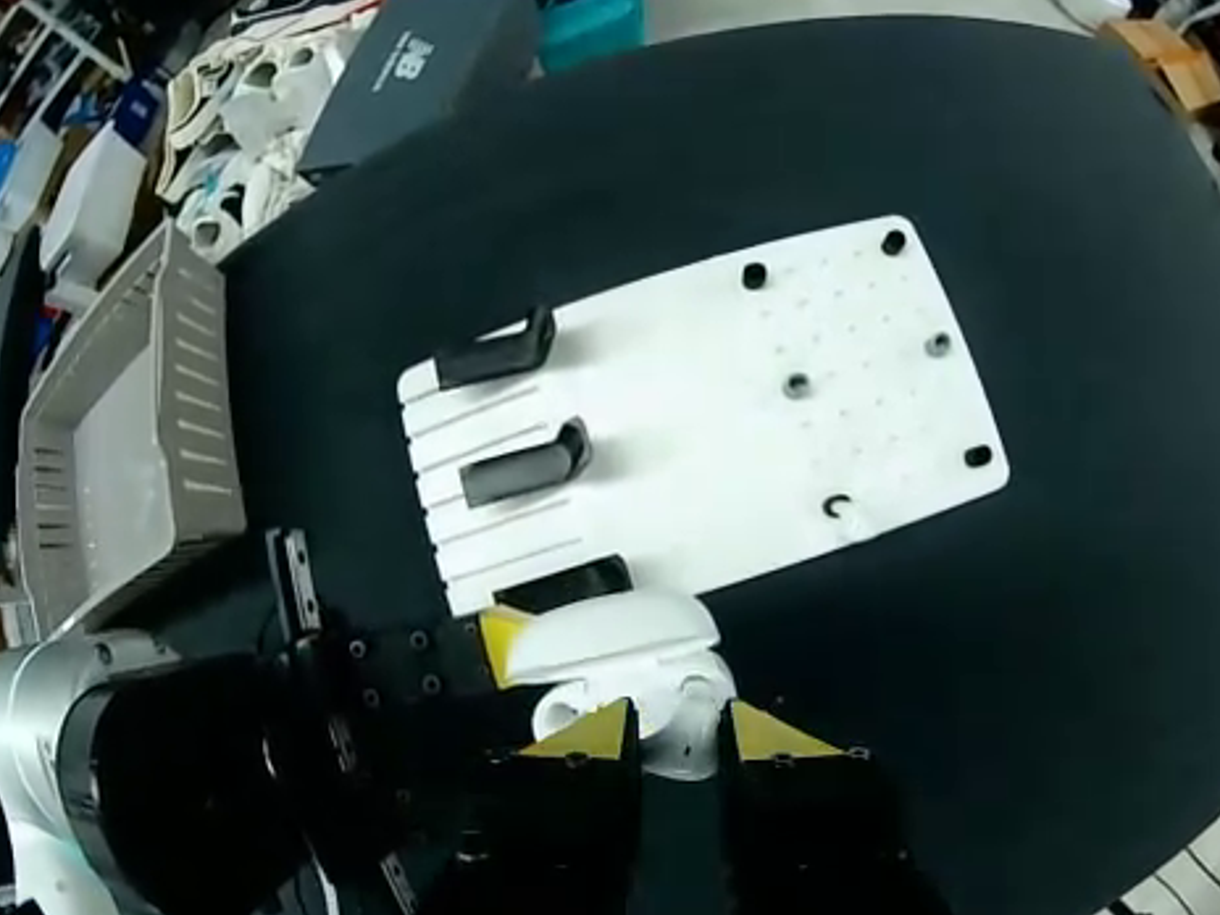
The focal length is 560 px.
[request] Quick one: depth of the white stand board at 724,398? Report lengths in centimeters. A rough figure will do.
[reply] about 27 cm
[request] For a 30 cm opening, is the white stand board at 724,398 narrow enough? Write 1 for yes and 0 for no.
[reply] 1
